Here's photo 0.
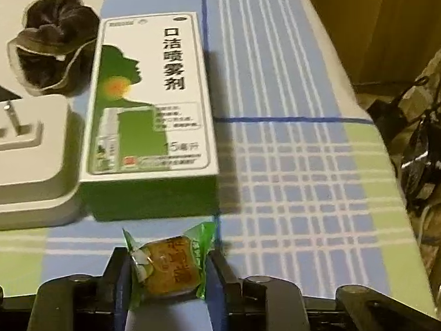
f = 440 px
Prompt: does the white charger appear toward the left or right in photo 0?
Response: Left

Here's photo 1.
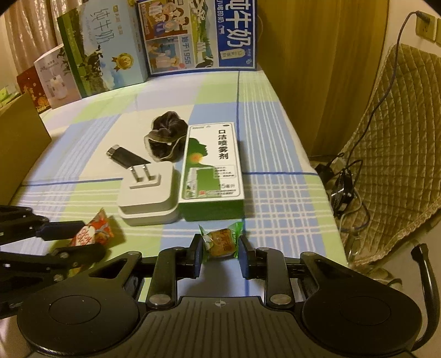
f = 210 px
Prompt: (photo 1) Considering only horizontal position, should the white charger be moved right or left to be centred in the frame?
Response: Right

